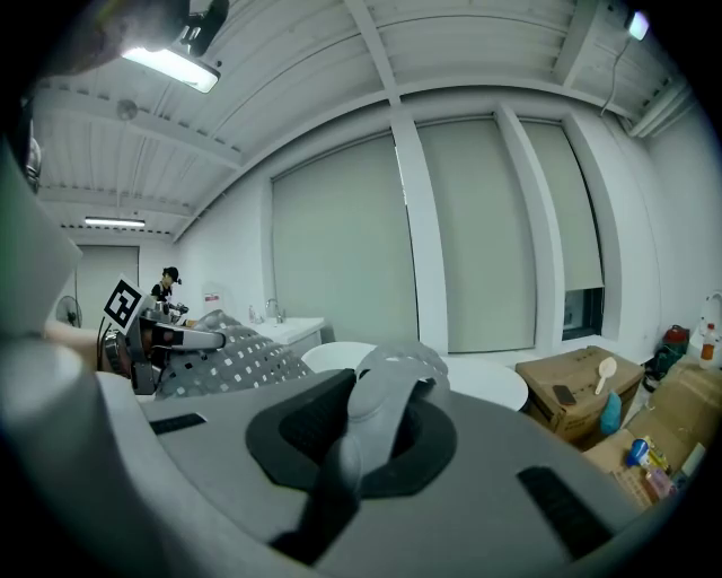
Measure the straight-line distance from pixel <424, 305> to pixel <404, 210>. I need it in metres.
Approx. 0.78 m.
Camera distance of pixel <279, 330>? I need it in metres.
Approx. 1.27 m.
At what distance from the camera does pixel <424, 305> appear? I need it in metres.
Approx. 1.18 m.
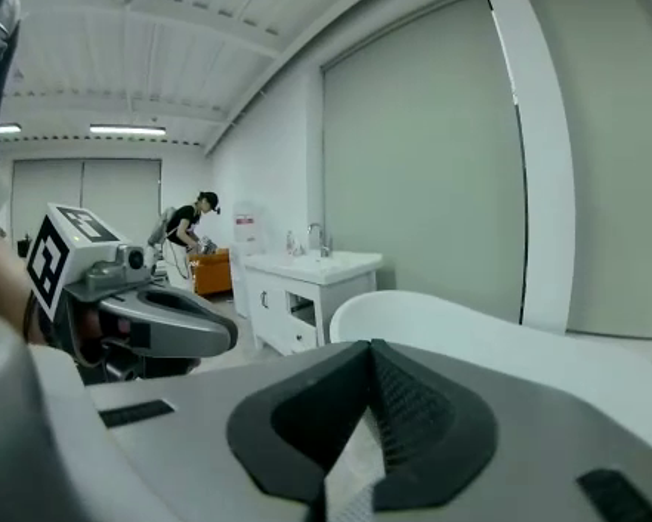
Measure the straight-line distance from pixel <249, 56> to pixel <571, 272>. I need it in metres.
Approx. 3.18 m.
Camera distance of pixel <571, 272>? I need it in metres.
Approx. 0.58 m.
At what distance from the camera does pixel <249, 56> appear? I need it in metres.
Approx. 1.83 m.
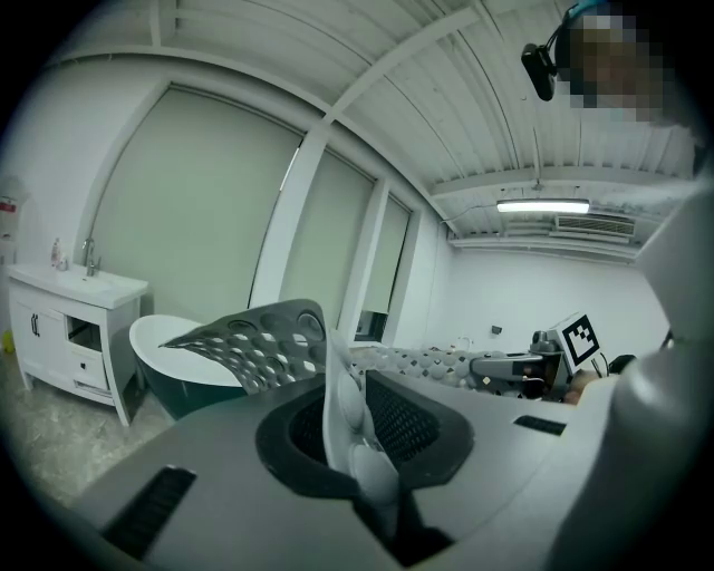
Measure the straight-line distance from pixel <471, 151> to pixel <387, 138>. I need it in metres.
Approx. 0.96 m.
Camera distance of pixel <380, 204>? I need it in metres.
Approx. 1.87 m.
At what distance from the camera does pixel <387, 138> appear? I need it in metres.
Approx. 1.54 m.
